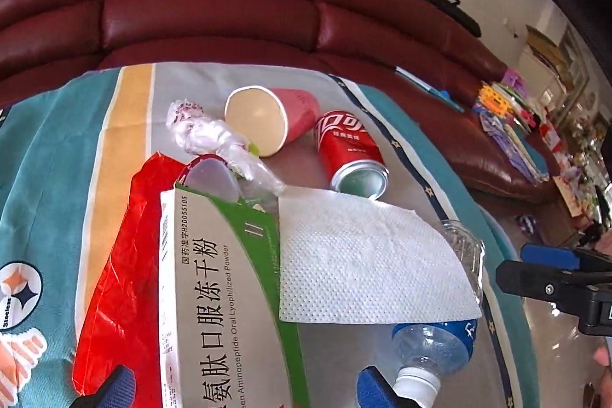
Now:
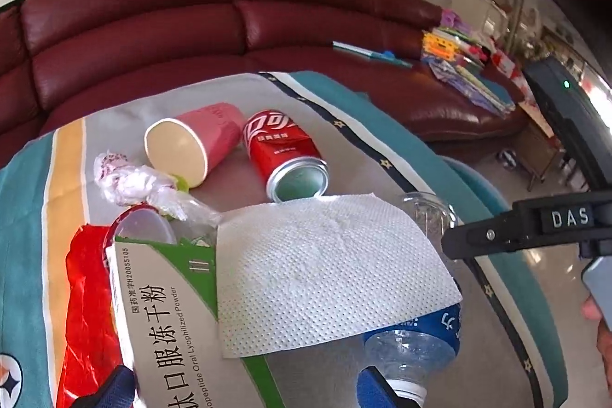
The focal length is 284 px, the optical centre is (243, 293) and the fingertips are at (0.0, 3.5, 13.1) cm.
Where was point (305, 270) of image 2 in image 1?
[360, 259]
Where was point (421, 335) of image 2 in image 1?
[446, 335]
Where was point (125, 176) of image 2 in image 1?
[200, 125]
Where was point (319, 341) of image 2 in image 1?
[366, 321]
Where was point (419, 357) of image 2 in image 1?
[440, 353]
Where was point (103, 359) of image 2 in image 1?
[146, 289]
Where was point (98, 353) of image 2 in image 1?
[142, 282]
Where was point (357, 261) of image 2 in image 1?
[403, 264]
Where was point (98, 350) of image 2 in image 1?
[142, 279]
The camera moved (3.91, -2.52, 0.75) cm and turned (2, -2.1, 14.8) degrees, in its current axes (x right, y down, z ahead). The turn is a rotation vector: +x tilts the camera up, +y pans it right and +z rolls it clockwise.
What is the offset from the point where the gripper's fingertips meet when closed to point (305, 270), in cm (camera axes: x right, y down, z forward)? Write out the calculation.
Same point in image 1: (360, 259)
Lens distortion: too large to triangulate
Depth ≈ 15.6 cm
Right of the camera = (x - centre x) × depth / focal length = (305 - 243) × 15.6 / 284 = 3.4 cm
Down from the camera = (y - centre y) × depth / focal length = (270 - 293) × 15.6 / 284 = -1.3 cm
From the fingertips = (right, down, depth) - fingertips = (3.4, -1.3, 15.6) - (0.0, 3.5, 13.1) = (3.4, -4.8, 2.5) cm
Between the fingers? no
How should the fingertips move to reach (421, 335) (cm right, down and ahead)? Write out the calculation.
Same point in image 1: (446, 335)
Lens distortion: too large to triangulate
Depth ≈ 12.4 cm
Right of the camera ≈ 9.2 cm
Down from the camera ≈ 2.2 cm
From the fingertips = (right, down, depth) - fingertips = (9.2, 2.2, 12.4) - (0.0, 3.5, 13.1) = (9.2, -1.3, -0.7) cm
Between the fingers? no
